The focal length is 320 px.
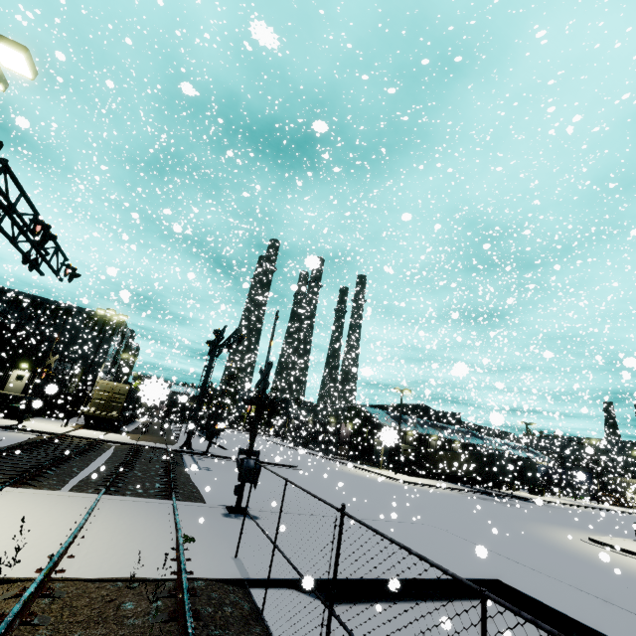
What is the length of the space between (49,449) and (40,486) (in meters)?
7.79

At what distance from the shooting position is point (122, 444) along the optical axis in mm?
22703

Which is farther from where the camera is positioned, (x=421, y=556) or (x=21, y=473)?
(x=21, y=473)

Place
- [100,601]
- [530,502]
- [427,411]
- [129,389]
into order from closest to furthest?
[100,601] → [129,389] → [530,502] → [427,411]

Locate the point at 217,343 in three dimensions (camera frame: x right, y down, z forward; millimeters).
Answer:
(-7385, 1855, 23281)

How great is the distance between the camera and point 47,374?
21.9 meters

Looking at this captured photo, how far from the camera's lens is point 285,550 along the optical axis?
8031 millimetres

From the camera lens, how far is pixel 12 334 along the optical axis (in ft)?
141

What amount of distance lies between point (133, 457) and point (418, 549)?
52.3 feet

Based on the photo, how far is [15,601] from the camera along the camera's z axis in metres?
4.44

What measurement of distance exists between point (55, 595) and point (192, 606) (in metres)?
1.98

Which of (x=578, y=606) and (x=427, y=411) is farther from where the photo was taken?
(x=427, y=411)

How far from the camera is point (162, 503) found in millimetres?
10039

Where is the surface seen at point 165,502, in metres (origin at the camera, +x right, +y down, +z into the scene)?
(-4.85, 5.86, 10.12)

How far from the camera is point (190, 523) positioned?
8.73 metres

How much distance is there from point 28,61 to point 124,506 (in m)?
11.5

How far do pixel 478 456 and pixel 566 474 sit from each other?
138ft

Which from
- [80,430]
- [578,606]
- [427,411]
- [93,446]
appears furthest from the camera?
[427,411]

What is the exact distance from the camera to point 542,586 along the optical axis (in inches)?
344

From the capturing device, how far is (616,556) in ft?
51.4

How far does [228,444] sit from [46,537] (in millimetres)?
32436

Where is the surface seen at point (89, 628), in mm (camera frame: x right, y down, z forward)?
(-3017, 4108, 4207)

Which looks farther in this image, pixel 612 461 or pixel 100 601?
pixel 612 461
